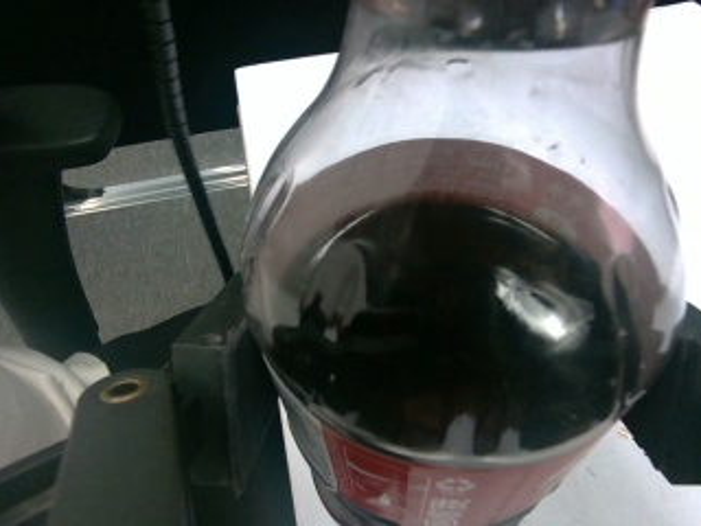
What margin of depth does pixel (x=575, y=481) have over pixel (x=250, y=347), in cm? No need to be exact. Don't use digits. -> eleven centimetres
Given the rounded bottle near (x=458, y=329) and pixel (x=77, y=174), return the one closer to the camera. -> the rounded bottle near (x=458, y=329)
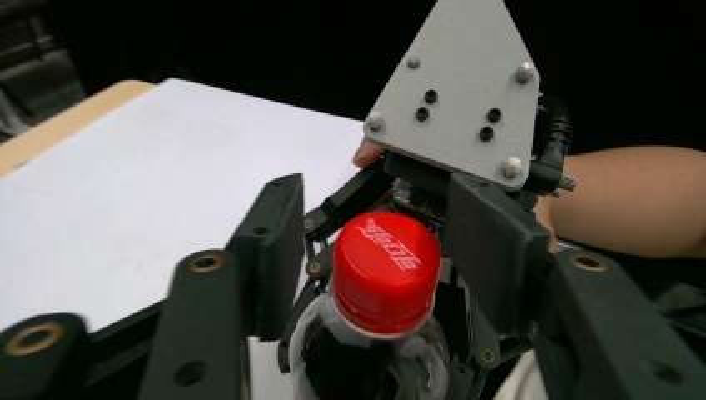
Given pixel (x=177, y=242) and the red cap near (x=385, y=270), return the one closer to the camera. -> the red cap near (x=385, y=270)
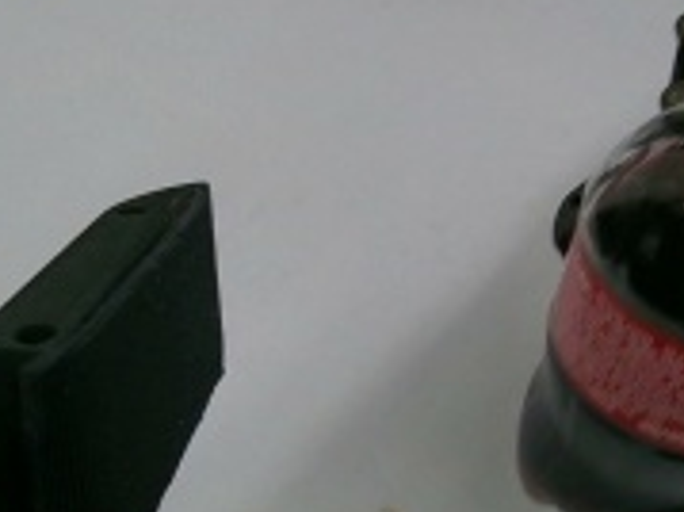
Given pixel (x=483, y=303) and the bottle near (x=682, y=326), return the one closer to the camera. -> the bottle near (x=682, y=326)
